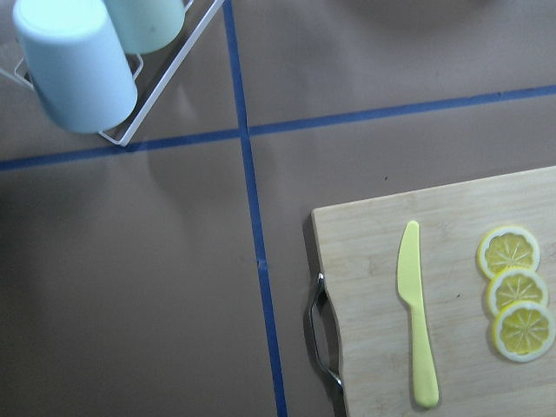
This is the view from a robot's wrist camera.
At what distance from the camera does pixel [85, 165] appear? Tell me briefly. It's 0.412m away.
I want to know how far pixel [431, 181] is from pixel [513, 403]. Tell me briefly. 0.229m
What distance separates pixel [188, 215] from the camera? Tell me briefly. About 0.409m from the camera.
